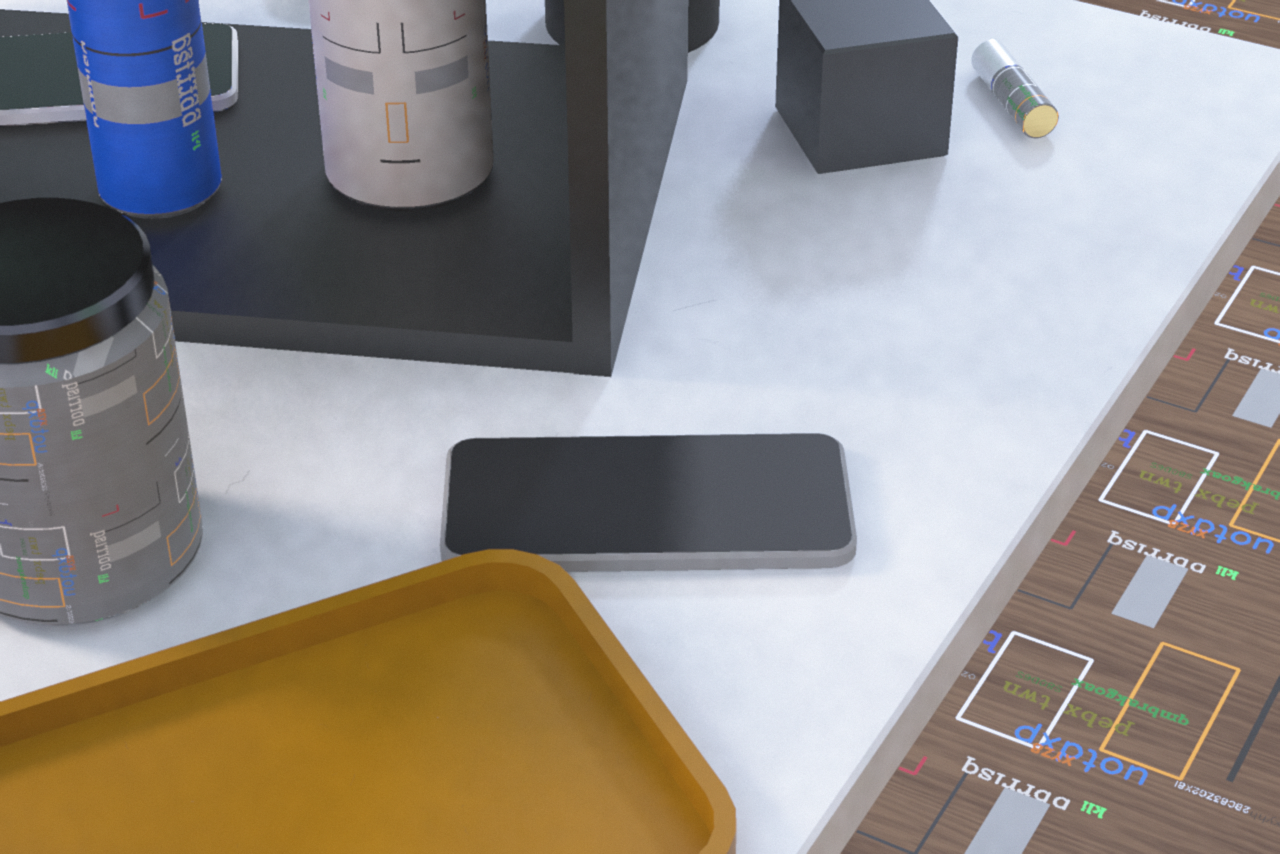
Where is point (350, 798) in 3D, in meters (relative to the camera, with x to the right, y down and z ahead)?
(-0.093, 0.119, 0.751)

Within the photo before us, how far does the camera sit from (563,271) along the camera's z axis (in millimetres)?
972

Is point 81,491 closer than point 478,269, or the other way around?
point 81,491

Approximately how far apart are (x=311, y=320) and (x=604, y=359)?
4.72 inches

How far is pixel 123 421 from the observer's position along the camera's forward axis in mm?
777

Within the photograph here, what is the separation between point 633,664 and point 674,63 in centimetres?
38.0

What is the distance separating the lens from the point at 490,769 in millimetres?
761

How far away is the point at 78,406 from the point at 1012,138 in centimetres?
49.8

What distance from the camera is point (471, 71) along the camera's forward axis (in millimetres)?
983

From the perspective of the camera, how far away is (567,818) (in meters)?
0.743

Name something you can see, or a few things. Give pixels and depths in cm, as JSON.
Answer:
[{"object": "phone", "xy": [652, 501], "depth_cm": 86.2}]

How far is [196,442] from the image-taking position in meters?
0.905

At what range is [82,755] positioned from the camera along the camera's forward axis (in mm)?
766

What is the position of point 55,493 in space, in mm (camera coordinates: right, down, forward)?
(-194, 22, 779)

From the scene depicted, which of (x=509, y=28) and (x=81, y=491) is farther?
(x=509, y=28)

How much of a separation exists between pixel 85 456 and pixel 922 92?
1.456 feet

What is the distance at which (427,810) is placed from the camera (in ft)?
2.449

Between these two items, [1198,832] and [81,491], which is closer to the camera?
[81,491]
